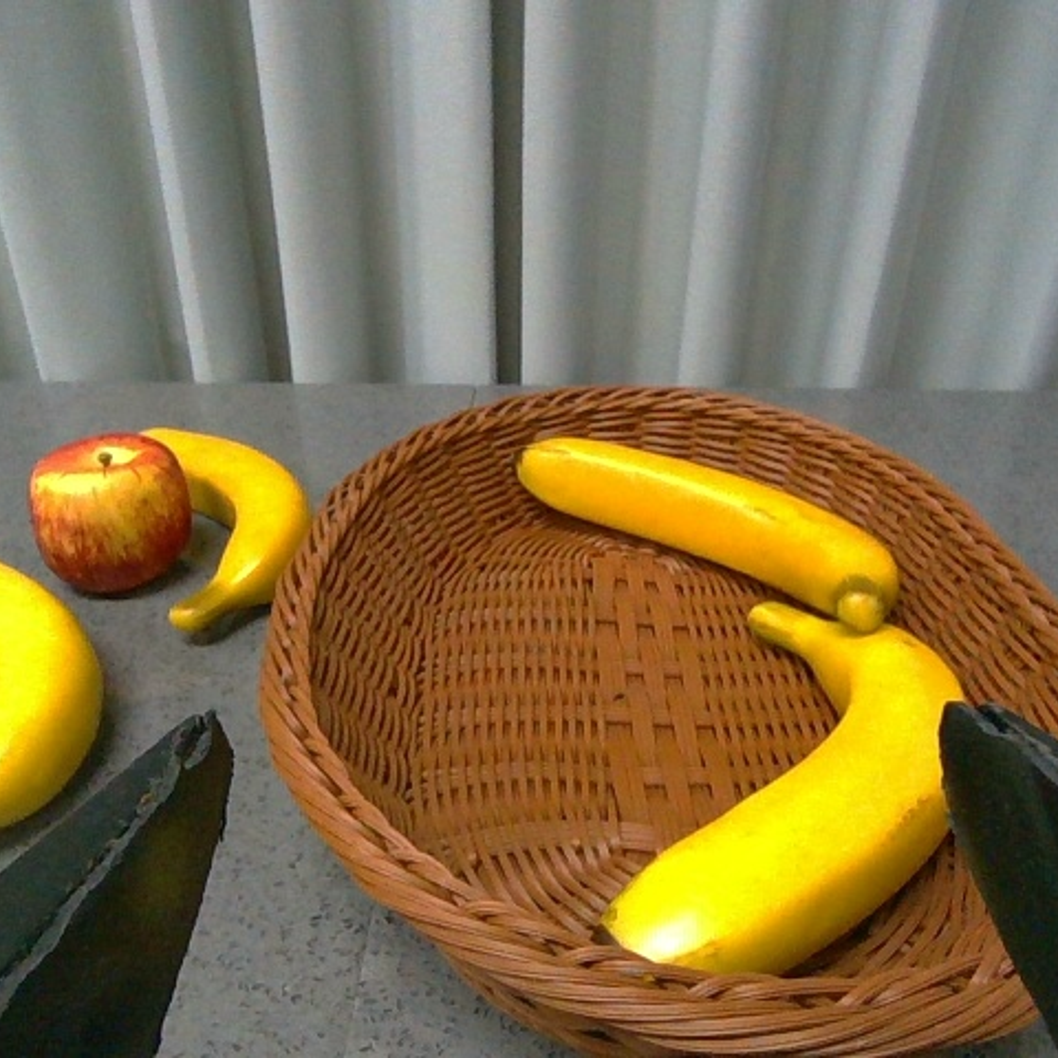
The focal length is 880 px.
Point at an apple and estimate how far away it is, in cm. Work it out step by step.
Pixel: (111, 494)
Edge pixels: (96, 437), (127, 589)
Apparent span = sqrt((127 - 96)**2 + (589 - 437)**2) = 155 px
Physical span ~ 6.9 cm
Distance = focal length * physical span / apparent span = 880 * 6.9 / 155 = 39.2 cm
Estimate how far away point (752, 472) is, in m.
0.418
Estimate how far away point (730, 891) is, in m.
0.206
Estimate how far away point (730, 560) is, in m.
0.372
